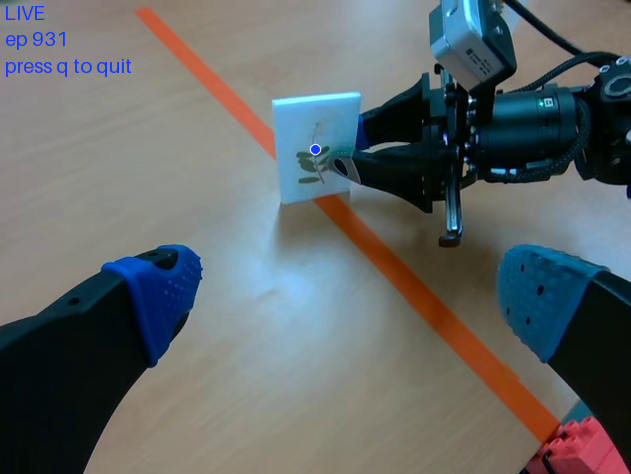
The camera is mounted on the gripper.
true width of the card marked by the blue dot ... 0.057 m
